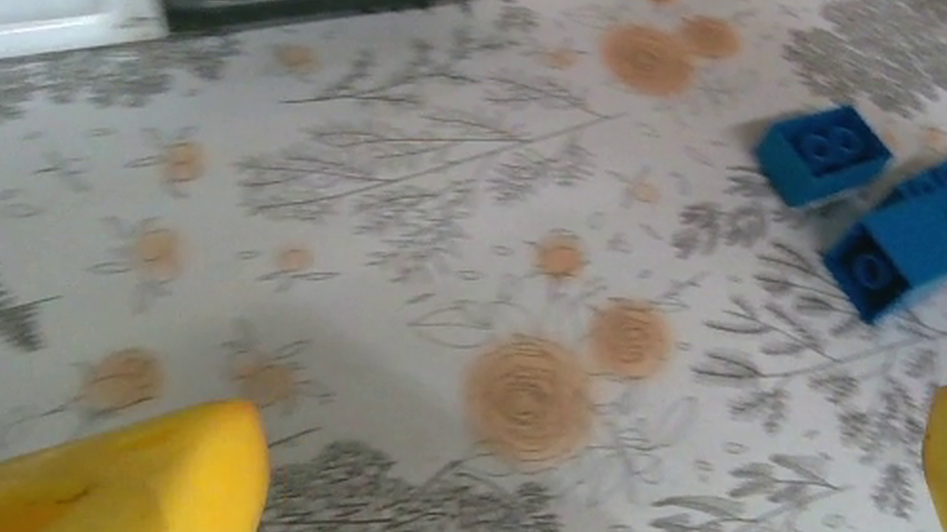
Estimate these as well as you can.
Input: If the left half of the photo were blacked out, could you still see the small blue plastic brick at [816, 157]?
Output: Yes
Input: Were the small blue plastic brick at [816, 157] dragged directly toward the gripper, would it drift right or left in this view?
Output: Left
